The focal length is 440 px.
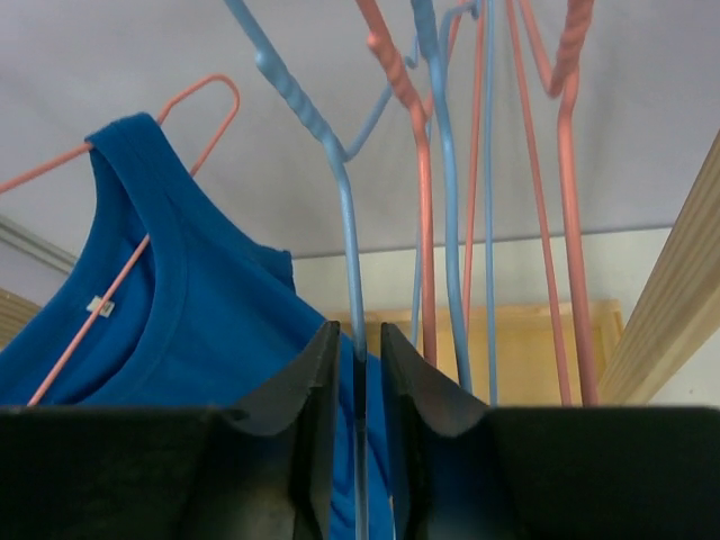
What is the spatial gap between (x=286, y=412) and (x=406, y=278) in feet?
1.938

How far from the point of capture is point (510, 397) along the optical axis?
530mm

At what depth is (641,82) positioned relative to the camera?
0.388 m

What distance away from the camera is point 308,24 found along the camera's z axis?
1.198 feet

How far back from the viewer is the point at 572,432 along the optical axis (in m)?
0.033

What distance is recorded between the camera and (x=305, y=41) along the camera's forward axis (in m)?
0.380

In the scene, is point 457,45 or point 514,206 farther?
point 514,206

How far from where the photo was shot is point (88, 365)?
1.041ft

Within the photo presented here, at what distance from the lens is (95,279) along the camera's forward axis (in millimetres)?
313

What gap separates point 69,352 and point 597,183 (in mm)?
547

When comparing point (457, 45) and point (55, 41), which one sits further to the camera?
point (55, 41)

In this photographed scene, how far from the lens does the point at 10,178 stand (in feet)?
2.010

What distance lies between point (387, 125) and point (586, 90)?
0.190 metres

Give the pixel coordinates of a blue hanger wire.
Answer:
[338,169]

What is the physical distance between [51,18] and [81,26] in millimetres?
25

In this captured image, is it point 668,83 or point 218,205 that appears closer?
point 668,83

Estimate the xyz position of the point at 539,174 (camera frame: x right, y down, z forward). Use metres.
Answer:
(0.198, -0.113, 0.498)

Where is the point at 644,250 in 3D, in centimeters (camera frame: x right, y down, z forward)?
(36.2, -3.2, 56.5)
